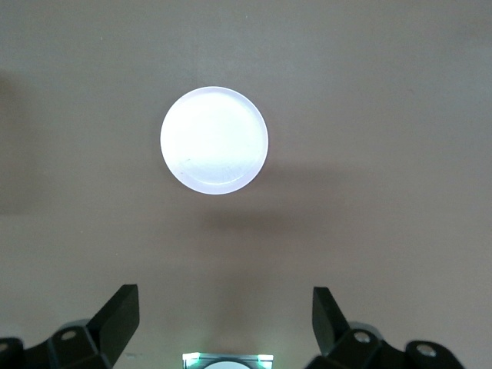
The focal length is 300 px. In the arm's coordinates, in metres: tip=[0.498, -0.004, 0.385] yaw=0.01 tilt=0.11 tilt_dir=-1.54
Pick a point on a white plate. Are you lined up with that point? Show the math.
White plate: pixel (214, 134)
Going straight down, the gripper lands at: (239, 172)
Offset right in the image ≈ -0.042 m
Offset up in the image ≈ 0.067 m
Image right, in the arm's axes = (cos(yaw), sin(yaw)) = (cos(0.01), sin(0.01)) = (1.000, 0.010)
Image up, in the arm's axes = (-sin(yaw), cos(yaw)) = (-0.010, 1.000)
Move = offset right × image right + offset up × image up = -0.042 × (1.000, 0.010) + 0.067 × (-0.010, 1.000) = (-0.043, 0.067) m
Goal = tip + move = (0.498, -0.004) + (-0.043, 0.067) = (0.455, 0.063) m
Distance to move = √((-0.043)² + 0.067²) = 0.080 m
Lined up (within 0.02 m)? 0.080 ≥ 0.02, so no
